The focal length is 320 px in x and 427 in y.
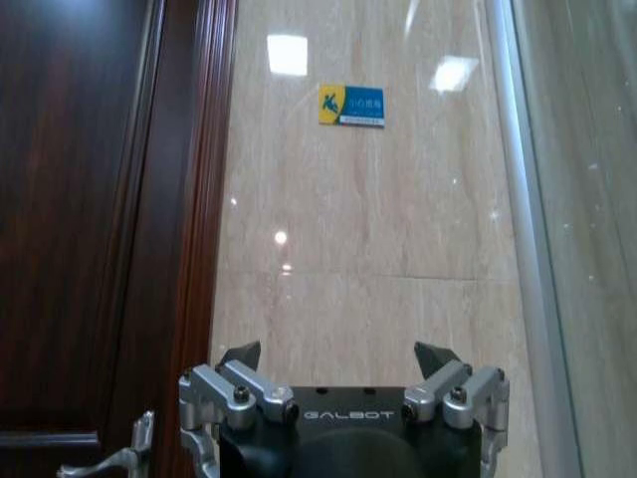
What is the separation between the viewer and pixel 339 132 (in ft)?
1.921

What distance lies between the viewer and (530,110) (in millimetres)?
579

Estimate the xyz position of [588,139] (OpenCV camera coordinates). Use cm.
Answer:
(42.5, -12.6, 51.1)

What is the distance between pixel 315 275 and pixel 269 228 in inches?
3.77

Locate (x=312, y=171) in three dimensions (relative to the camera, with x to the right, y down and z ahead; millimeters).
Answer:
(-17, -96, 565)

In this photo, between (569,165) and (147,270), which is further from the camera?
(147,270)

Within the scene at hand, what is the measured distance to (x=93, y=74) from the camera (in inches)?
26.54

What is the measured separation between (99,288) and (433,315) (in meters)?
0.589

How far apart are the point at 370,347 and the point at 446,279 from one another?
15.5cm

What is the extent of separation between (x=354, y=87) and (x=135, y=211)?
45.5 centimetres

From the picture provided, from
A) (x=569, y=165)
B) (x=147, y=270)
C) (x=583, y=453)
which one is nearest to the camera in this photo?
(x=583, y=453)

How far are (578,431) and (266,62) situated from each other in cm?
67.3

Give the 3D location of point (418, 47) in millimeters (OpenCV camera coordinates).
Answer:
(191, -294, 638)

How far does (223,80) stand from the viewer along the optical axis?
56.0cm

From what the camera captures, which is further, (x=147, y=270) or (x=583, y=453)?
(x=147, y=270)

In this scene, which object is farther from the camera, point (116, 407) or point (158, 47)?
point (158, 47)

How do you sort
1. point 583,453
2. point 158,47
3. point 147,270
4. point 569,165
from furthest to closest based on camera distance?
1. point 158,47
2. point 147,270
3. point 569,165
4. point 583,453

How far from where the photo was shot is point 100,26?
0.698 m

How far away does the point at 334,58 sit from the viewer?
2.037 ft

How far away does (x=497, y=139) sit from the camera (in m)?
0.605

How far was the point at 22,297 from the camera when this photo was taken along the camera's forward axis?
57.6 centimetres

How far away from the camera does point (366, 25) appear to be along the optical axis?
2.094ft

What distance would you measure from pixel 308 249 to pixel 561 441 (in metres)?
0.424
